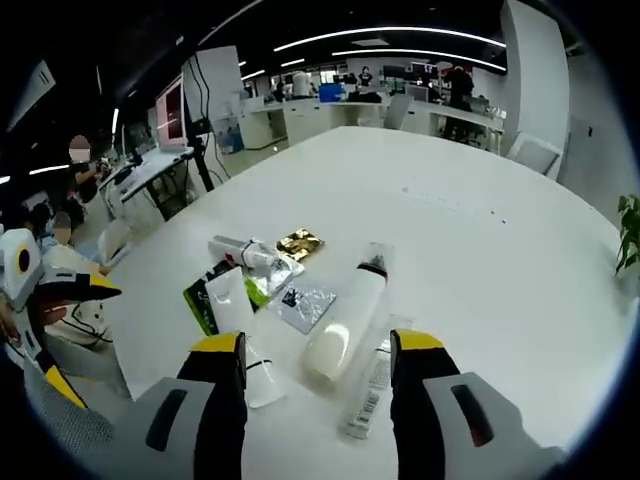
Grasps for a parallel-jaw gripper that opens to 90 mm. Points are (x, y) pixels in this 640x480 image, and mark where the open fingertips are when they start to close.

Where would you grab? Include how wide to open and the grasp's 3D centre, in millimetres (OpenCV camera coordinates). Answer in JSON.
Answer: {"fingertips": [[333, 300], [384, 319]], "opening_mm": 62, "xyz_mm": [45, 76, 223]}

